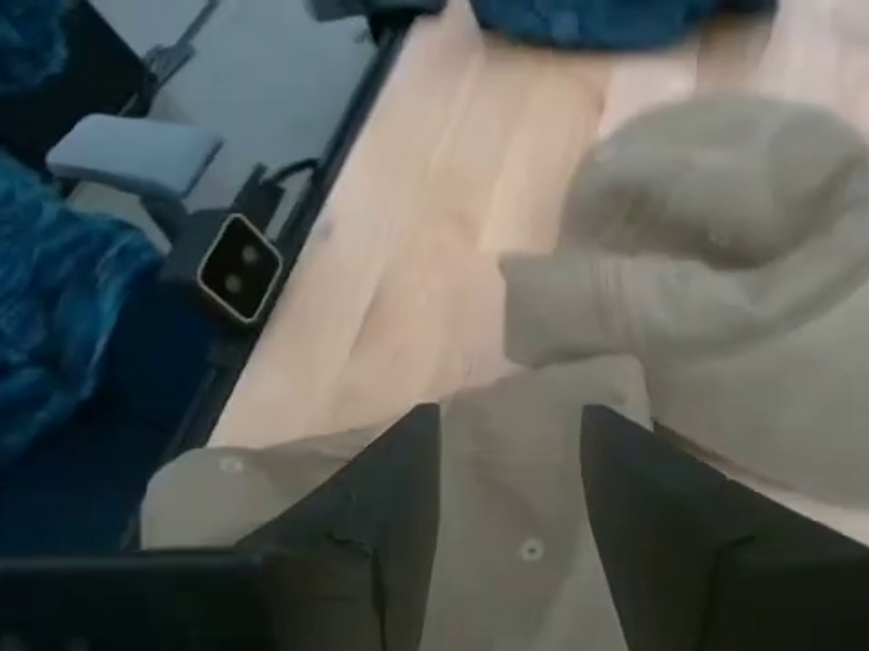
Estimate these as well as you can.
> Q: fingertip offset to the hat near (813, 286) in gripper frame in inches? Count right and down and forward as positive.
4, 0, 3
